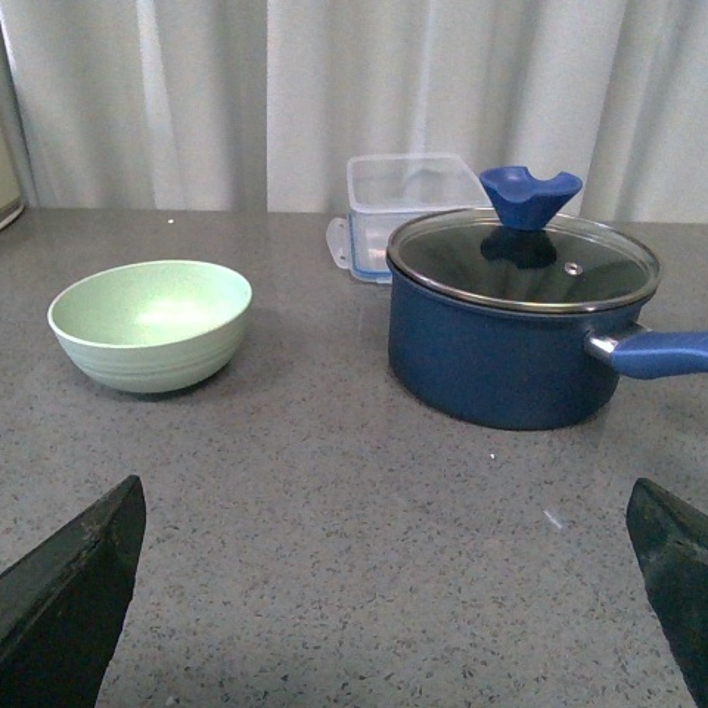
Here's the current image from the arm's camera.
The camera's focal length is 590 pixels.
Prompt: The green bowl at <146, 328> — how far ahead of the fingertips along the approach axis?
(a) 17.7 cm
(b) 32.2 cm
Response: (b) 32.2 cm

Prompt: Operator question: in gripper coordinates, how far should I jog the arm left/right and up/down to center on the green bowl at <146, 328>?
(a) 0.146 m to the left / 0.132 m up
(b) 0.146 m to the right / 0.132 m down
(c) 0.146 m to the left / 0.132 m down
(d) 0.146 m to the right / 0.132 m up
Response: (c) 0.146 m to the left / 0.132 m down

